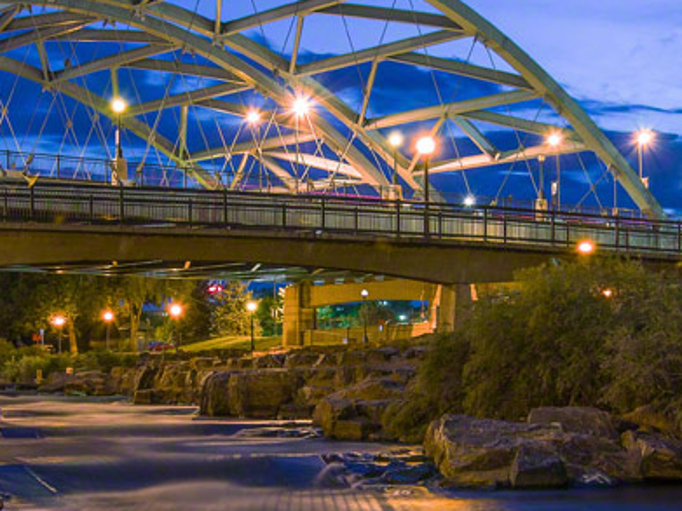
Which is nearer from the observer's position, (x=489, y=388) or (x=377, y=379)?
(x=489, y=388)

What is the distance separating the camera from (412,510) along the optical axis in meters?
18.2

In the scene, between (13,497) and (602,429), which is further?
(602,429)

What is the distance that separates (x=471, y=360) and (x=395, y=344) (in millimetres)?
17491

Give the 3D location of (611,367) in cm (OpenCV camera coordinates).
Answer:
(489, 202, 2596)

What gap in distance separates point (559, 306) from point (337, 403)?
6.09 m

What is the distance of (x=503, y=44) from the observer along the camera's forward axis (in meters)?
75.6

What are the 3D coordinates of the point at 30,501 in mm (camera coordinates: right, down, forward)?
(-4035, 3194, 18635)

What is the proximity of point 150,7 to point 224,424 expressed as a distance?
38232 mm

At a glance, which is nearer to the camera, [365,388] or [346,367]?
[365,388]

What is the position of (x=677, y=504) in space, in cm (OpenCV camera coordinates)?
(450, 333, 1925)

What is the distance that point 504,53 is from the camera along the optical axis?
76420 mm

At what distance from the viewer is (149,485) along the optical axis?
21.6m

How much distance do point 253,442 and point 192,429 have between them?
4.90 m

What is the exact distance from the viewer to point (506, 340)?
29.0 m

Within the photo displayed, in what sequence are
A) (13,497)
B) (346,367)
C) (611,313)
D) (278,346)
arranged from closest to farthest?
1. (13,497)
2. (611,313)
3. (346,367)
4. (278,346)

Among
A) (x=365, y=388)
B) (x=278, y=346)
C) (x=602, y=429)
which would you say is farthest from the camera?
(x=278, y=346)

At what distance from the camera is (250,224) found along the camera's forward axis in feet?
140

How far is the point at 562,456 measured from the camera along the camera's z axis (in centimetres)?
2200

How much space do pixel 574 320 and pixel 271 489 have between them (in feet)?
31.7

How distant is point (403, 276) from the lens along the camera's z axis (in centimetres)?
4501

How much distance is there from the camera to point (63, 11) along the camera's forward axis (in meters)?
73.4

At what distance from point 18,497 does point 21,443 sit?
10.1 meters
